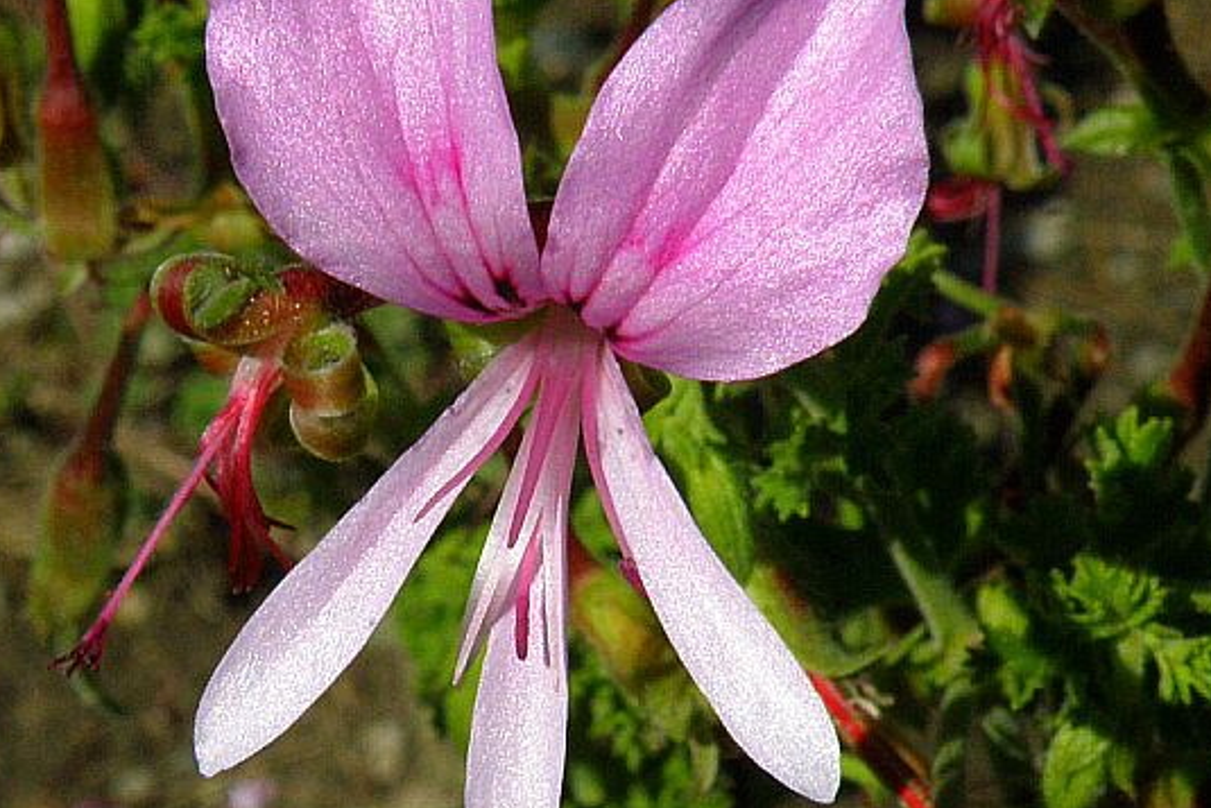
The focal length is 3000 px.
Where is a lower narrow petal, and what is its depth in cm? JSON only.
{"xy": [707, 600], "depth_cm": 10.7}
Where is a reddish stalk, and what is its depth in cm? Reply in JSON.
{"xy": [62, 91], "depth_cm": 12.7}
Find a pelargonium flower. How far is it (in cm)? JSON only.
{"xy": [623, 265], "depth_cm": 10.5}
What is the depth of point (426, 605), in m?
0.153
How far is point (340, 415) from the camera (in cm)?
10.4
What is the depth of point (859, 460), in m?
0.120
